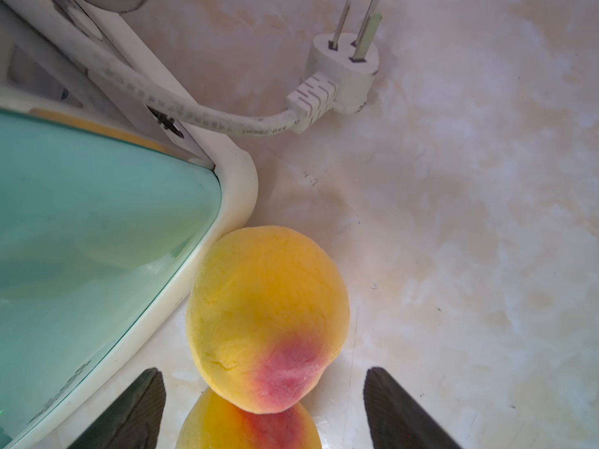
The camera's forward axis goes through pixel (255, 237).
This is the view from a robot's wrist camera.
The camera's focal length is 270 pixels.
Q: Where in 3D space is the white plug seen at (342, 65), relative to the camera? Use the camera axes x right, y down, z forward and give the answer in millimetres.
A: [37, -70, 122]
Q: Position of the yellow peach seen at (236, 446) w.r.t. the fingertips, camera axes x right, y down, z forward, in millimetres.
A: [-10, 38, 24]
